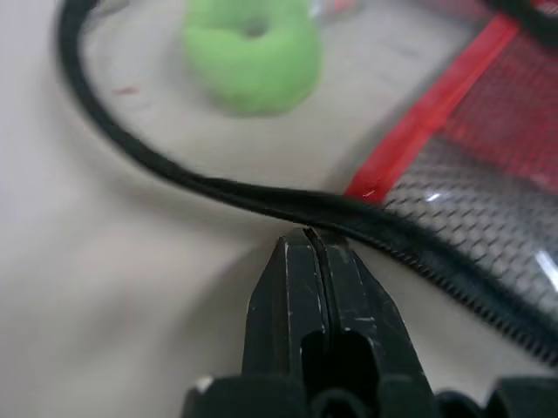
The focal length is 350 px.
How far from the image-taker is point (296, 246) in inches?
3.01

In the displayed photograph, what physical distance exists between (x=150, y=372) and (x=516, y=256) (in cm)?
9.7

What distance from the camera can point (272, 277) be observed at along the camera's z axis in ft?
0.240

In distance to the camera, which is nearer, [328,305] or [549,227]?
[328,305]

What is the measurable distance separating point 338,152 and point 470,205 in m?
0.043

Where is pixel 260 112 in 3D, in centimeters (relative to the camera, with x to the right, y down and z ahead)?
(-0.6, -3.4, 11.8)

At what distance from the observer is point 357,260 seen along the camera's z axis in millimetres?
74

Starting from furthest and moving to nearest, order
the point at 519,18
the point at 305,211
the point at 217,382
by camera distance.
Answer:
the point at 519,18 → the point at 305,211 → the point at 217,382

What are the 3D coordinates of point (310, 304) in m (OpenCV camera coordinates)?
(0.006, 0.017, 0.063)

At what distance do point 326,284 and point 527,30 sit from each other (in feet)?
0.440

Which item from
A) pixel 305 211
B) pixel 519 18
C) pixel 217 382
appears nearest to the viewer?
pixel 217 382

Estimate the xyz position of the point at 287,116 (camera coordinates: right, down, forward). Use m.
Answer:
(0.003, -0.033, 0.119)

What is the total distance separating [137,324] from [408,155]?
0.291 ft

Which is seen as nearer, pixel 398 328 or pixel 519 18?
pixel 398 328

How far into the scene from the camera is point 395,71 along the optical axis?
0.439ft

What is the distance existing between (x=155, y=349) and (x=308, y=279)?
0.048m

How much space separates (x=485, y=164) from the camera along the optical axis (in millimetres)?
103

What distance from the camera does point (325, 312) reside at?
6.3 centimetres

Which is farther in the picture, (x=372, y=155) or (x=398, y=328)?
(x=372, y=155)

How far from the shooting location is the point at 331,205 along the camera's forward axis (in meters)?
0.090

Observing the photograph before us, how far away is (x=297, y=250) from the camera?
75 mm

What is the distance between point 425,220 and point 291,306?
47 millimetres

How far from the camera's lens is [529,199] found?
0.098m
